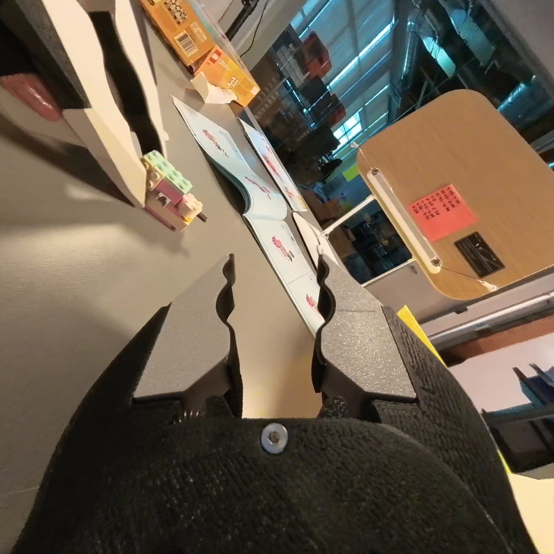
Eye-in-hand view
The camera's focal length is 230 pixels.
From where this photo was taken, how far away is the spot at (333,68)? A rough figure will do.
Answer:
about 443cm
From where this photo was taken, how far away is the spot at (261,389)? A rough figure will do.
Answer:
about 17cm
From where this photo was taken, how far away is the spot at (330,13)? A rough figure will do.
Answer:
about 346cm
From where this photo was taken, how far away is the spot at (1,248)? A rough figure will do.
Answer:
about 10cm
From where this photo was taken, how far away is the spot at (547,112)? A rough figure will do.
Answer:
about 262cm
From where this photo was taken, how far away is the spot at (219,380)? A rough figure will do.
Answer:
about 7cm
